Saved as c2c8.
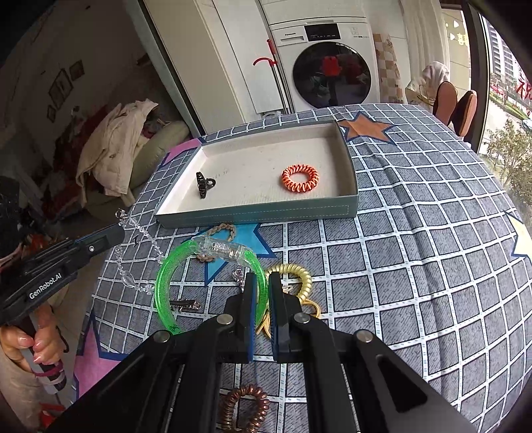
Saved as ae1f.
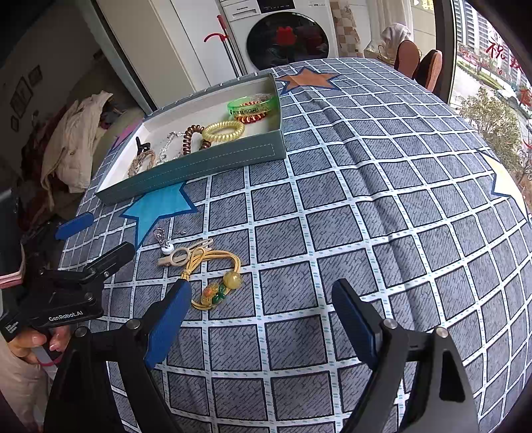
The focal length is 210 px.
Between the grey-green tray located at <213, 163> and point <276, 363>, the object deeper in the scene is the grey-green tray located at <213, 163>.
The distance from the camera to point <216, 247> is 171 mm.
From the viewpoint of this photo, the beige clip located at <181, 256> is 172 mm away.
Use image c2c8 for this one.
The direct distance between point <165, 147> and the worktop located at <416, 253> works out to 1071 mm.
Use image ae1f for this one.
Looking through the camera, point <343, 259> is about 138 mm away.
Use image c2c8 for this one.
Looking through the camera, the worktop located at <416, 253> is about 171 mm away.
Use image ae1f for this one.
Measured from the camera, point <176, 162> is 202 mm away.
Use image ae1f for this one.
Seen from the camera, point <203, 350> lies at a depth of 128 mm.
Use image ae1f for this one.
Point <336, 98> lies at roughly 250 mm from the camera.
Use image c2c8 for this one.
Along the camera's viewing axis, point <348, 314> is 161 mm out.
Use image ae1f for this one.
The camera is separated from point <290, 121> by 241 mm.
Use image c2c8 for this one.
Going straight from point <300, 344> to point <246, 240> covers 193 mm.
